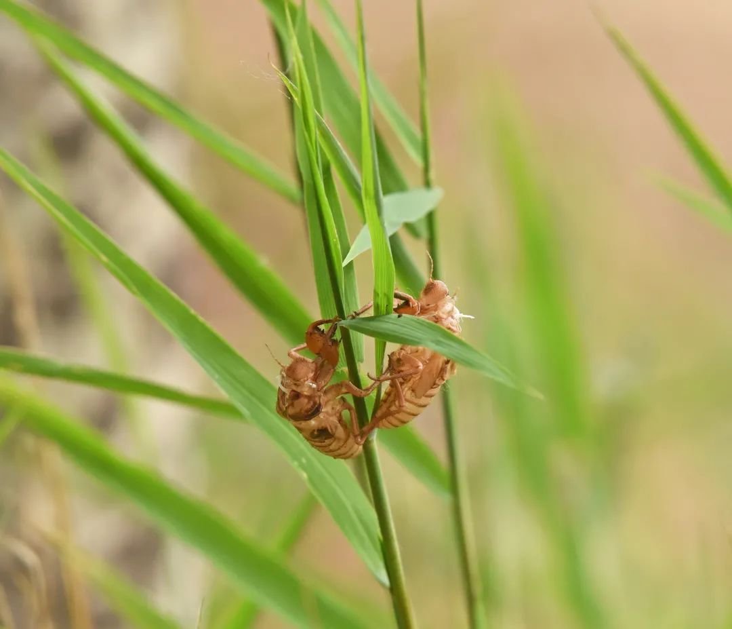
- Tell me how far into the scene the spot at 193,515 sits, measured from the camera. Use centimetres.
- 26.2 cm.
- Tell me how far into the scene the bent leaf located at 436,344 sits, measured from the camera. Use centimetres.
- 19.3 cm.
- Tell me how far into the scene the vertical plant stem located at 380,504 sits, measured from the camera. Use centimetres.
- 19.4 cm.
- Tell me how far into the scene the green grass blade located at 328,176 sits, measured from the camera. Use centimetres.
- 20.5 cm.
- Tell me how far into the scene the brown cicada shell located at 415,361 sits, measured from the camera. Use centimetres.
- 22.6 cm.
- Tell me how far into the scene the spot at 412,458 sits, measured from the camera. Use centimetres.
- 25.8 cm.
